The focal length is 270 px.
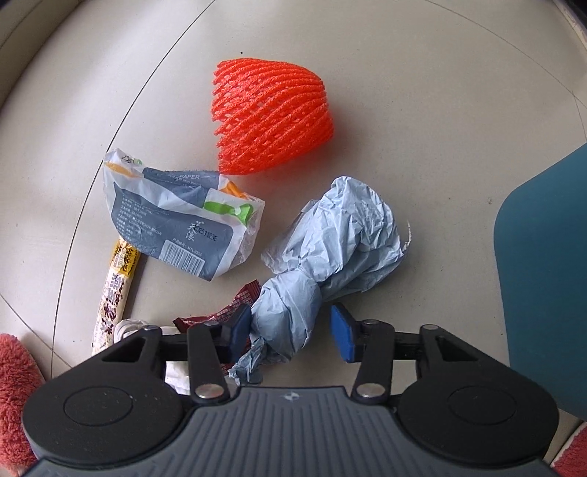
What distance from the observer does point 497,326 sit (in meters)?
0.186

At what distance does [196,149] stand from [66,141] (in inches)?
7.41

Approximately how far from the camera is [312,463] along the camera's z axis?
0.125ft

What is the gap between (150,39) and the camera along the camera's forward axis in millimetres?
241

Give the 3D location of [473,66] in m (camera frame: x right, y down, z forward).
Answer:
(0.218, -0.212, 0.223)

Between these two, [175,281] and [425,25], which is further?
[425,25]

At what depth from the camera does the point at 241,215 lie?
0.510 feet

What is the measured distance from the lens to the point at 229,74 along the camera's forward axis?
0.545 feet

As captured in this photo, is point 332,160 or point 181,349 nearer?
point 181,349

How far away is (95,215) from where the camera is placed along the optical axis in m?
0.209

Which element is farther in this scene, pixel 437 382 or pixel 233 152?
pixel 233 152

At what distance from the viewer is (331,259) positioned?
0.143m

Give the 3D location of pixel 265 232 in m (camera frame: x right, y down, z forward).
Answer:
(-0.019, -0.008, 0.199)

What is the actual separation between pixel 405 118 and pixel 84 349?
1.201ft

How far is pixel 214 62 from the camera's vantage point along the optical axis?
8.96 inches

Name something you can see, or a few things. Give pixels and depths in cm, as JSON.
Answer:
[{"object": "crumpled blue paper", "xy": [330, 250], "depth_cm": 14.4}]

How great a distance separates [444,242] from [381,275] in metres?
0.080

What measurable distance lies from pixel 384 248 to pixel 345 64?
0.190 metres
